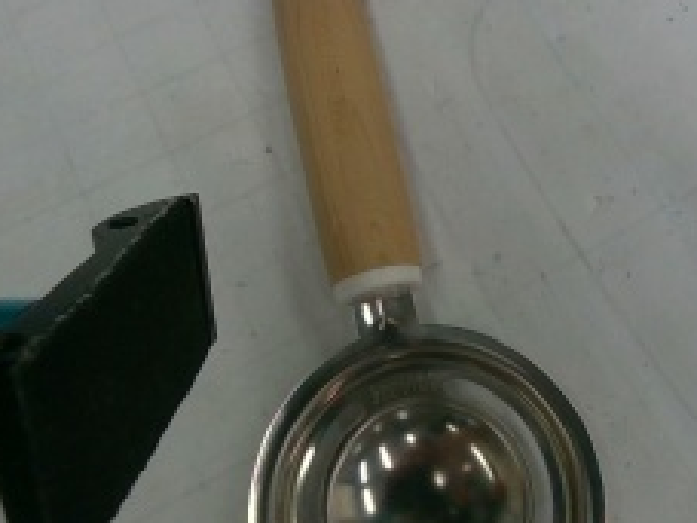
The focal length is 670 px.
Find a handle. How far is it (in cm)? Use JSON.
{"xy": [365, 227], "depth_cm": 14.7}
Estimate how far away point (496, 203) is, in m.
0.170
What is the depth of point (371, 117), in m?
0.159
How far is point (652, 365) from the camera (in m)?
0.158
